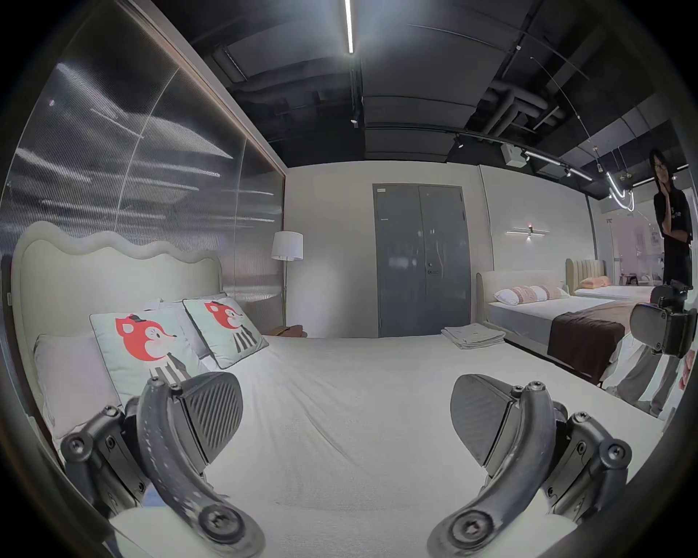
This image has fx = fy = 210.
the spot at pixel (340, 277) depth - 2.9 m
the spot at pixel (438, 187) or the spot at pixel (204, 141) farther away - the spot at pixel (438, 187)
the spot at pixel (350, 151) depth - 2.9 m
